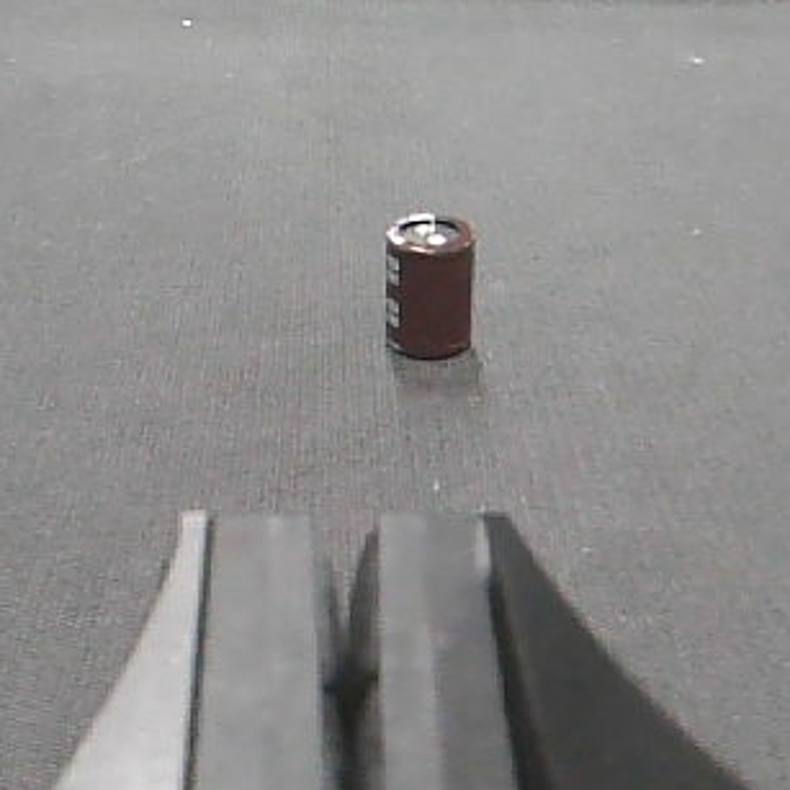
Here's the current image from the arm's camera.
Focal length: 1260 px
how wide is the cylindrical capacitor at (431, 286), more than 1 cm?
=> yes
Tell me how long the cylindrical capacitor at (431, 286) is, end to end. (in cm) Answer in a sentence.
=> The longest measurement of the cylindrical capacitor at (431, 286) is around 5.1 cm.
Distance of the cylindrical capacitor at (431, 286) from the lens in cm? Answer in a sentence.
=> The depth of the cylindrical capacitor at (431, 286) is 42.4 cm.
